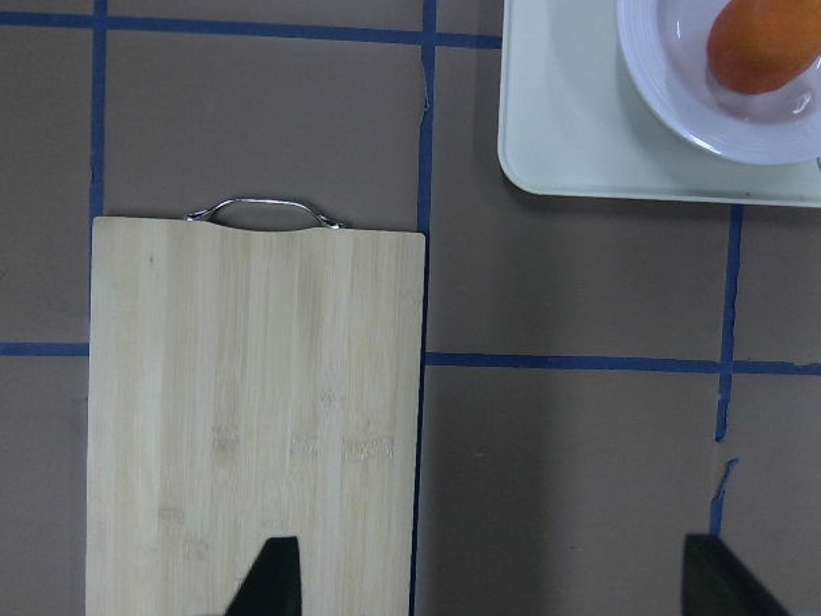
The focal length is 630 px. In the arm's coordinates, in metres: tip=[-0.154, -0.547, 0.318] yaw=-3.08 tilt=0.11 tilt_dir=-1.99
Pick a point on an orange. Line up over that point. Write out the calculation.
Orange: pixel (763, 41)
Going straight down, the gripper lands at: (436, 396)
Offset right in the image ≈ 0.215 m
Offset up in the image ≈ 0.234 m
Image right, in the arm's axes = (cos(yaw), sin(yaw)) = (cos(-3.08), sin(-3.08)) = (-0.998, -0.062)
Image up, in the arm's axes = (-sin(yaw), cos(yaw)) = (0.062, -0.998)
Move = offset right · image right + offset up · image up = 0.215 · (-0.998, -0.062) + 0.234 · (0.062, -0.998) = (-0.200, -0.247) m
Goal = tip + move = (-0.154, -0.547) + (-0.200, -0.247) = (-0.354, -0.794) m
Length of the move = √((-0.200)² + (-0.247)²) = 0.318 m
Lined up to begin with (within 0.02 m)? 0.318 ≥ 0.02, so no
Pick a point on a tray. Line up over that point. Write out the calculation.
Tray: pixel (579, 132)
Going straight down, the gripper lands at: (436, 396)
Offset right in the image ≈ 0.111 m
Offset up in the image ≈ 0.197 m
Image right, in the arm's axes = (cos(yaw), sin(yaw)) = (cos(-3.08), sin(-3.08)) = (-0.998, -0.062)
Image up, in the arm's axes = (-sin(yaw), cos(yaw)) = (0.062, -0.998)
Move = offset right · image right + offset up · image up = 0.111 · (-0.998, -0.062) + 0.197 · (0.062, -0.998) = (-0.099, -0.203) m
Goal = tip + move = (-0.154, -0.547) + (-0.099, -0.203) = (-0.253, -0.750) m
Length of the move = √((-0.099)² + (-0.203)²) = 0.226 m
Lined up to begin with (within 0.02 m)? 0.226 ≥ 0.02, so no
